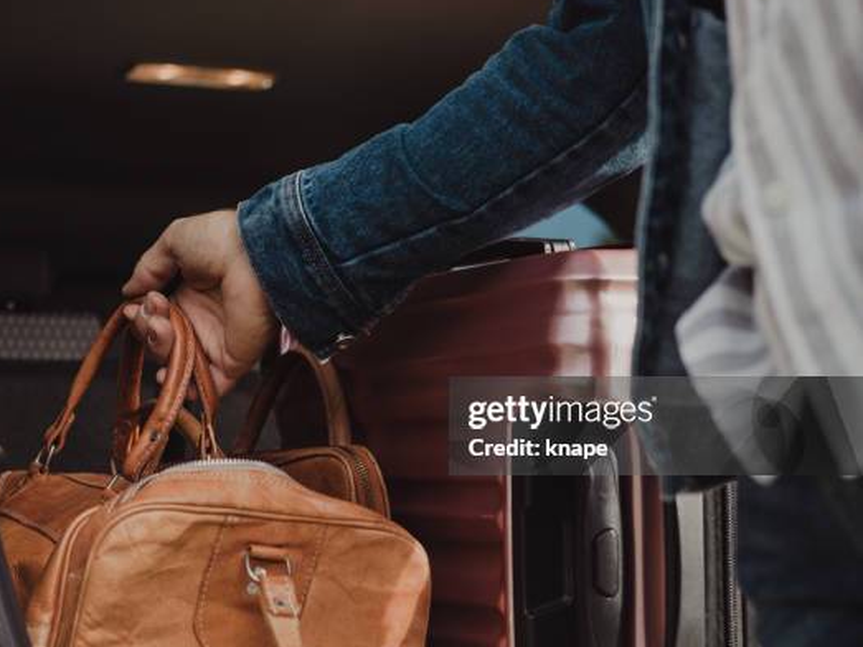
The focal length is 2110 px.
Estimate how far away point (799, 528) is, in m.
0.999
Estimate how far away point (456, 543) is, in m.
1.483
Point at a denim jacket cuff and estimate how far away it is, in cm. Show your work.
Pixel: (297, 269)
Opposite edges: (259, 190), (337, 349)
Span in pixels = √((337 - 259)² + (349 - 190)²) = 177 px
True span ≈ 11.5 cm
Distance = focal length × true span / span in pixels = 2110 × 11.5 / 177 = 137.1 cm
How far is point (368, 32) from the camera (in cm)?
187.4
